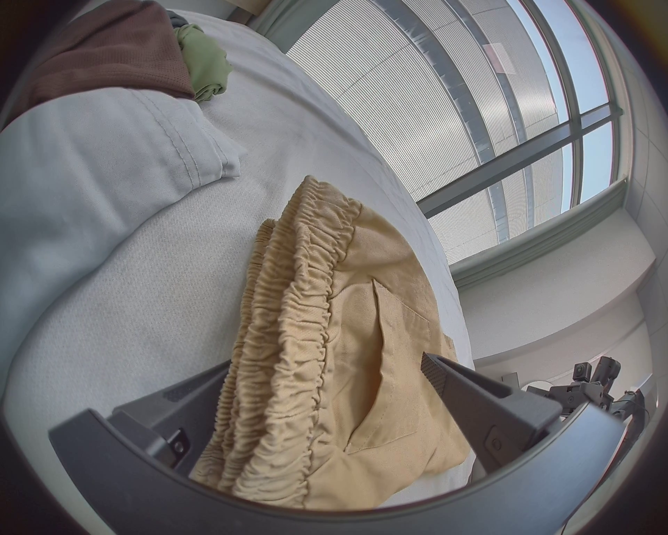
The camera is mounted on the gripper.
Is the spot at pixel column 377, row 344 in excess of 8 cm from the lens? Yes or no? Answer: Yes.
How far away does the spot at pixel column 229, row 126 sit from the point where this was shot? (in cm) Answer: About 13.2 cm.
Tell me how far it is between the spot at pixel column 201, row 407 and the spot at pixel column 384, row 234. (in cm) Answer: About 13.2 cm.
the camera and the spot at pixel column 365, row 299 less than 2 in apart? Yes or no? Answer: No.
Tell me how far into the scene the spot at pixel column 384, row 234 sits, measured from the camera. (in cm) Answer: About 11.7 cm.
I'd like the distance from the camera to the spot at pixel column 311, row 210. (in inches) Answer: About 3.2 in.
